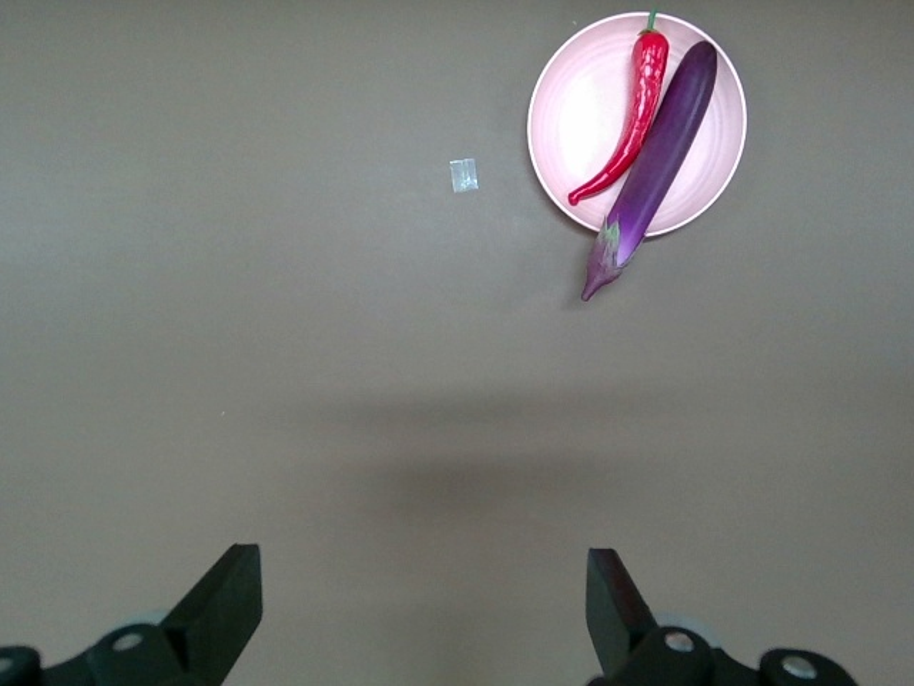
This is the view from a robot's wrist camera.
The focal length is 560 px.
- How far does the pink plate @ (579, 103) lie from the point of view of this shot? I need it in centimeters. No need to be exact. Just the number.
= 52
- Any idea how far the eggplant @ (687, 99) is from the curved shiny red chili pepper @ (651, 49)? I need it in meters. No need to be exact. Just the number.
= 0.06
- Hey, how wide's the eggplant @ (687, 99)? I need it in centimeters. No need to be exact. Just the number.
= 4
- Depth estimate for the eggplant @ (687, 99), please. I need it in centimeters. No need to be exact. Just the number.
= 48
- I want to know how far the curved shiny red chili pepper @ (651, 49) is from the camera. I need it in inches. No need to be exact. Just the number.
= 19
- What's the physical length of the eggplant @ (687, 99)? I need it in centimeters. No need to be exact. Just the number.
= 24
